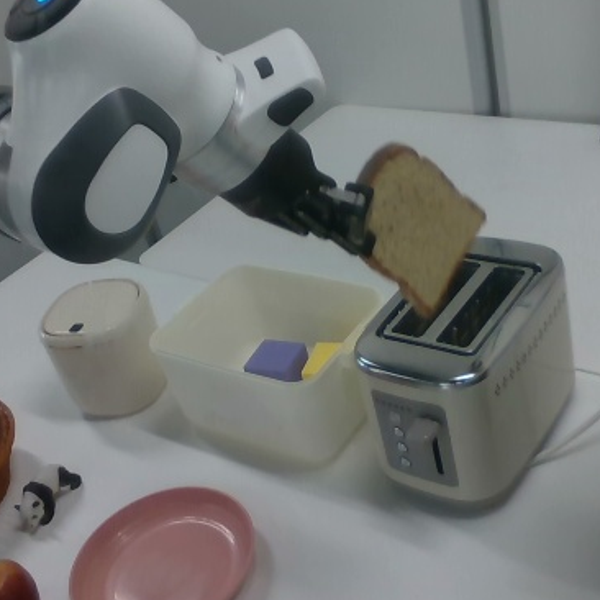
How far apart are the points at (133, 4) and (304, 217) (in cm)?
23.5
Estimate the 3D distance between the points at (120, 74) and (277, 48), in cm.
13.6
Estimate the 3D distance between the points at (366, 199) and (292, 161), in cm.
6.9
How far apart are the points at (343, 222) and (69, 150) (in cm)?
28.5
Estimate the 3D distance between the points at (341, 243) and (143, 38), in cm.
29.7
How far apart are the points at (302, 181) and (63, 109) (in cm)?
20.6
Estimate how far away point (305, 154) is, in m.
0.746
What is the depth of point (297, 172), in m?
0.739
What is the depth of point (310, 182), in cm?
75.0
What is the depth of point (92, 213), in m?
0.606
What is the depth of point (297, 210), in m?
0.778
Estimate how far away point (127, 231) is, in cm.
62.8
